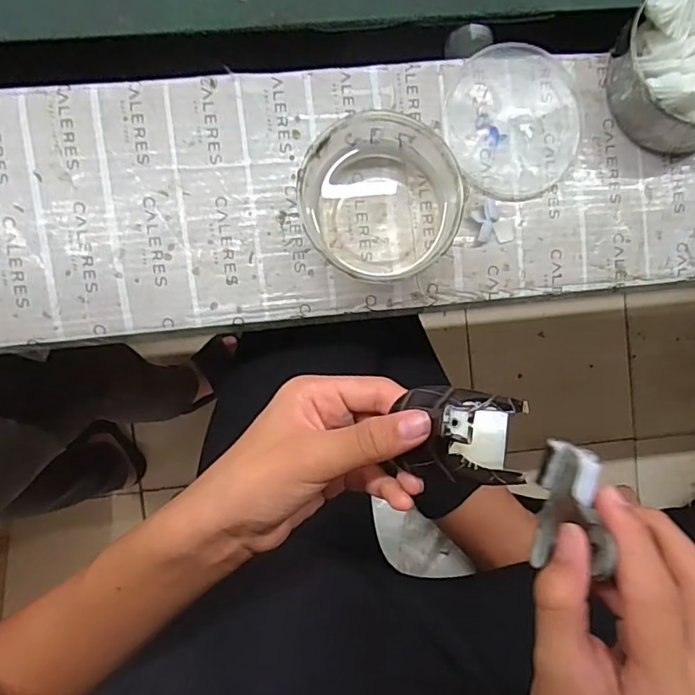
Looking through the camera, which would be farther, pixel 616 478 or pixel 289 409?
pixel 616 478

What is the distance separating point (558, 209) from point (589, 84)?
0.354 ft

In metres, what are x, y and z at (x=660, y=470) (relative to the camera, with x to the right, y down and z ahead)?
(0.810, 0.317, 1.283)

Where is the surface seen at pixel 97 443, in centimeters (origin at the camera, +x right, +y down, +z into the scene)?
(-54.1, 21.8, 123.2)

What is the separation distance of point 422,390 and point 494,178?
0.845 ft

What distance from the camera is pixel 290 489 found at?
0.264m

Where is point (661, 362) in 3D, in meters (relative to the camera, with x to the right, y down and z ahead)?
(0.800, 0.038, 1.294)

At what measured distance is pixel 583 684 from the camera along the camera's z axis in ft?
0.643

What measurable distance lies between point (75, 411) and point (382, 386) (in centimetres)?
56.6

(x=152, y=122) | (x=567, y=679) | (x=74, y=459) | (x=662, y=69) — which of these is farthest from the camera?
(x=74, y=459)

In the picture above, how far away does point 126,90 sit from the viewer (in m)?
0.480

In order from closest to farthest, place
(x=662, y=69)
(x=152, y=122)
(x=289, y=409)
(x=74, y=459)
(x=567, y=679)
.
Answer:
(x=567, y=679), (x=289, y=409), (x=662, y=69), (x=152, y=122), (x=74, y=459)

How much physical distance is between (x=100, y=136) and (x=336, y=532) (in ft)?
1.321

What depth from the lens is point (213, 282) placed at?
1.517ft

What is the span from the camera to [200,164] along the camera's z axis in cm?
46.9

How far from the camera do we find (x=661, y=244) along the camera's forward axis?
0.457 metres

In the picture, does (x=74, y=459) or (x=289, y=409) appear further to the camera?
(x=74, y=459)

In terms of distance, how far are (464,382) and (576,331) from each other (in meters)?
0.305

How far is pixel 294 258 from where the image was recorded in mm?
463

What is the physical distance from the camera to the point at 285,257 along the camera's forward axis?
464 millimetres

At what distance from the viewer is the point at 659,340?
1.296 meters

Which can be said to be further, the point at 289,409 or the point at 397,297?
the point at 397,297

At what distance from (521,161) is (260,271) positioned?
0.777 feet
